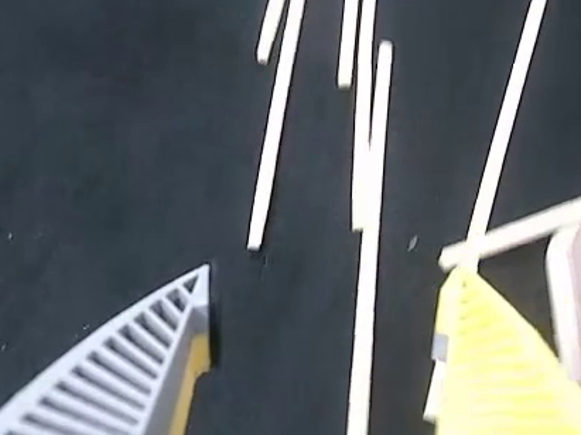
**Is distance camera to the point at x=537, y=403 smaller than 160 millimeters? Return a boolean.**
True

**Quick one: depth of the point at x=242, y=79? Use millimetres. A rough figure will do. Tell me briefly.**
Depth: 242 millimeters.

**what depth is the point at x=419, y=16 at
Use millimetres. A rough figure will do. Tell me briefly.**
Somewhere near 256 millimeters.

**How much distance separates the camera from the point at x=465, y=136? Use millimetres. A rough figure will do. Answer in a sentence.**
Its depth is about 238 millimeters.

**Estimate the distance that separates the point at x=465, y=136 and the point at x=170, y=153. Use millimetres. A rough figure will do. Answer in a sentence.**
The distance is about 108 millimeters.

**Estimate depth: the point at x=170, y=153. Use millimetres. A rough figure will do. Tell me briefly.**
Roughly 230 millimeters from the viewpoint.

